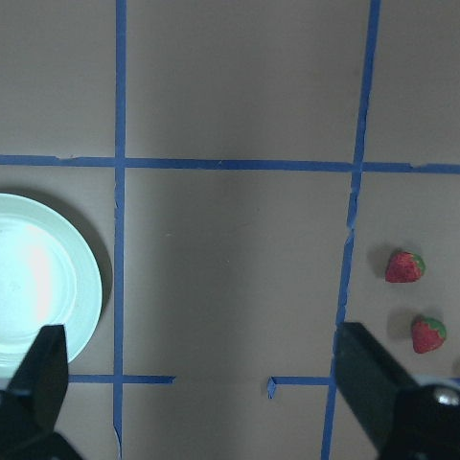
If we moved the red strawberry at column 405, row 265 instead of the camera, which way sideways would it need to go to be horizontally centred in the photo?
left

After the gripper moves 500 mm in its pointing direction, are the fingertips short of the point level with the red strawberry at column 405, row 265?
no

